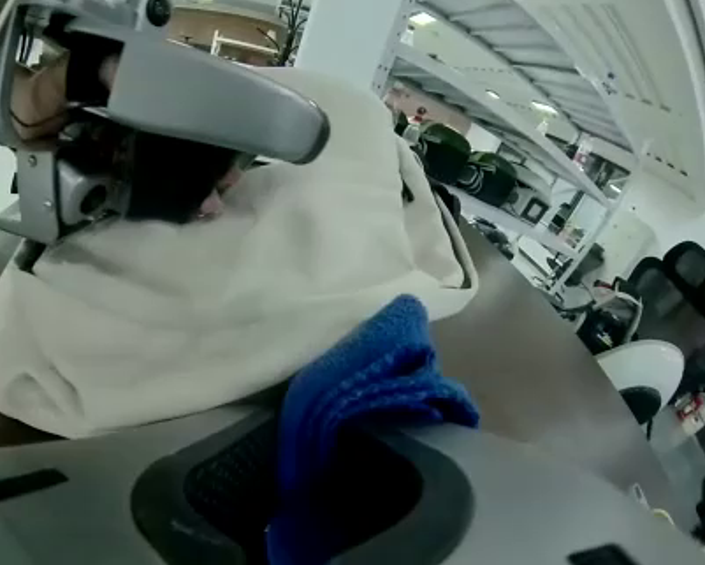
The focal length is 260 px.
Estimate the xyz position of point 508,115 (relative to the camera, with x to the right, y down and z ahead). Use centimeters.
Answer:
(65.7, -65.7, 90.4)

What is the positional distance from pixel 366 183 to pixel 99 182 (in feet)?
0.557

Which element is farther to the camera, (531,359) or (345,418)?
(531,359)

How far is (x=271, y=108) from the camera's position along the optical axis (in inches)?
2.90

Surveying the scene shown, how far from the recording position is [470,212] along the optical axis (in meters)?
1.203

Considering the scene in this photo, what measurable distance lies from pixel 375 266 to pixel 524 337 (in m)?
0.283

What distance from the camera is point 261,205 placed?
0.151 meters

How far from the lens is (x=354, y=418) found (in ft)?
0.277

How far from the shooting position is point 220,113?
0.224 ft

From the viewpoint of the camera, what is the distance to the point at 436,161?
1.173 metres

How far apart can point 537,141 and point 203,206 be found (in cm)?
141.7

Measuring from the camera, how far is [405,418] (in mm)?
86

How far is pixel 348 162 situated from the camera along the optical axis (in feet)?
0.639

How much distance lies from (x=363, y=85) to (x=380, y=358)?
819 millimetres

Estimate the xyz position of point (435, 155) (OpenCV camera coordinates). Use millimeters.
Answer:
(398, -581, 1154)

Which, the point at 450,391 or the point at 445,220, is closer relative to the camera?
the point at 450,391

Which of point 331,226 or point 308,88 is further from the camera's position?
point 308,88
